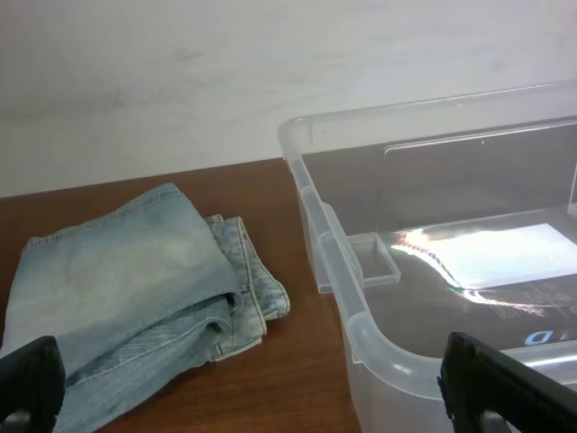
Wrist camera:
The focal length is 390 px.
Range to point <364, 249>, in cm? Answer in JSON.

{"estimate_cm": 40.1}

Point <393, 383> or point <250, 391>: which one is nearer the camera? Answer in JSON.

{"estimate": "point <393, 383>"}

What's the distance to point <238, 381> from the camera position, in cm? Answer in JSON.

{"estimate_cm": 28.0}

